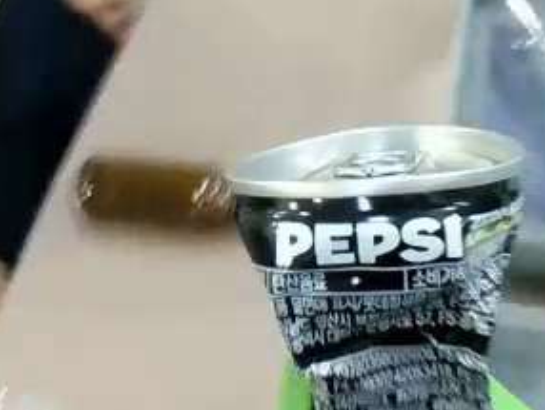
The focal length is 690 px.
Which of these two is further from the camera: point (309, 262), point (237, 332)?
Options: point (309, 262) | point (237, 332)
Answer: point (237, 332)
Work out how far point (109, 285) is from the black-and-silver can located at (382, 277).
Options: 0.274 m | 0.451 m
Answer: 0.451 m
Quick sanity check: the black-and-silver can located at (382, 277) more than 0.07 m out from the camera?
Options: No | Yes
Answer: Yes
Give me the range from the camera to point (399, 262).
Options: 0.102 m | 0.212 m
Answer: 0.102 m
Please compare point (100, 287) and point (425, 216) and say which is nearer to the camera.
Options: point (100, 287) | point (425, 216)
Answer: point (425, 216)
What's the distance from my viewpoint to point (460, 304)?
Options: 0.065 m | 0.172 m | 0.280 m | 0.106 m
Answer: 0.106 m
